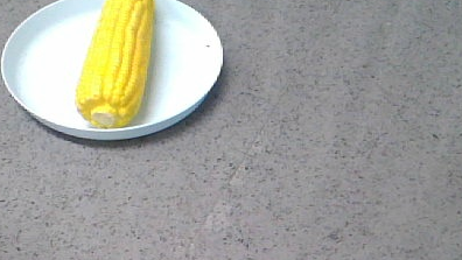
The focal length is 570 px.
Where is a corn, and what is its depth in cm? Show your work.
Location: (110, 91)
Edge pixels: (91, 41), (149, 57)
Apparent size = sqrt((149 - 91)^2 + (57 - 41)^2) = 60 px
True size ≈ 4.8 cm
Distance = focal length * true size / apparent size = 570 * 4.8 / 60 = 45.6 cm
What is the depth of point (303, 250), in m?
0.39
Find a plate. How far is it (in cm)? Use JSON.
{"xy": [44, 50], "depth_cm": 51.3}
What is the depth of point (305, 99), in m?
0.48
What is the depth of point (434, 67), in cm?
50.4
